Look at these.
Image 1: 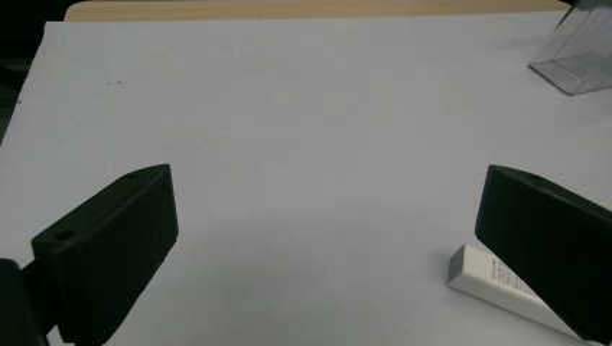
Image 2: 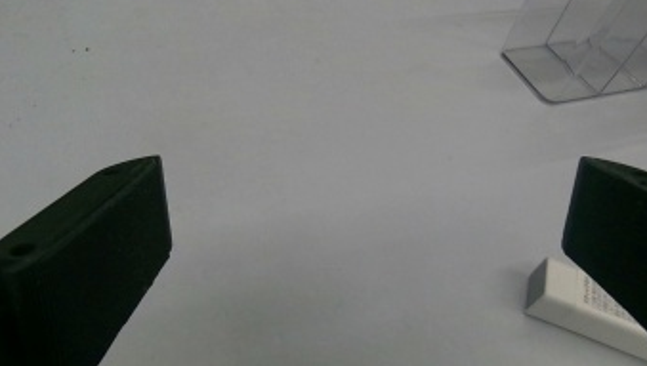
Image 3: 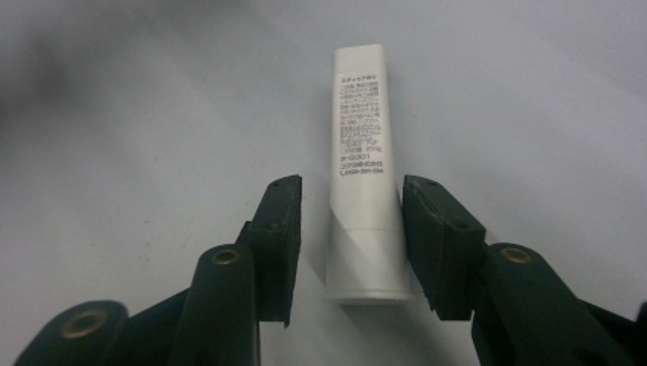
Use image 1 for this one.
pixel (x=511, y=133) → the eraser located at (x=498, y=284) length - 7 inches.
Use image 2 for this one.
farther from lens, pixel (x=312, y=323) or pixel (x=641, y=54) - Pixel (x=641, y=54).
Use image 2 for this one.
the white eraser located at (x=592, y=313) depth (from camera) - 6 inches.
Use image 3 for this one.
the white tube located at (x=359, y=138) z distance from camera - 4 inches.
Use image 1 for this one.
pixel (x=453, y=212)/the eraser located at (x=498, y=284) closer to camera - The eraser located at (x=498, y=284).
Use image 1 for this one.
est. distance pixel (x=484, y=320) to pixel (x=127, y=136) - 10 inches.
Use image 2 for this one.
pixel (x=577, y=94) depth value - 11 inches.
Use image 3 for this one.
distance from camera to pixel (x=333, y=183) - 4 inches.
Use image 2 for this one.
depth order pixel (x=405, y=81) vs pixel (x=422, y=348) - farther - Pixel (x=405, y=81).
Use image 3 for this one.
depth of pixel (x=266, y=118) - 6 inches.
